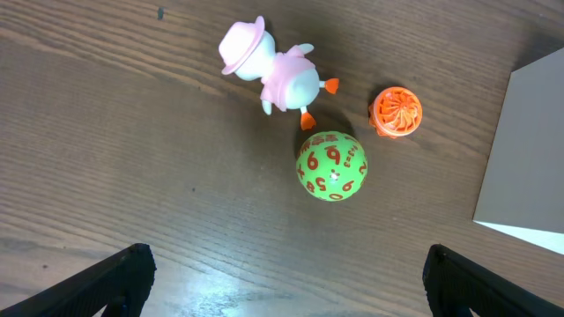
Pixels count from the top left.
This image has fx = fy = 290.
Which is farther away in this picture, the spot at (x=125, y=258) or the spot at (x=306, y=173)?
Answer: The spot at (x=306, y=173)
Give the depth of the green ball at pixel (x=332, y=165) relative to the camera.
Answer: 9.5 in
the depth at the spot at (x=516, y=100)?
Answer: 12.5 in
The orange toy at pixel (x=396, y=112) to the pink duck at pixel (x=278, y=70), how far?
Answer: 5.0 in
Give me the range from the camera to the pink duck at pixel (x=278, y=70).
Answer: 10.9 in
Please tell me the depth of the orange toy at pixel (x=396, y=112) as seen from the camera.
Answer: 11.6 in
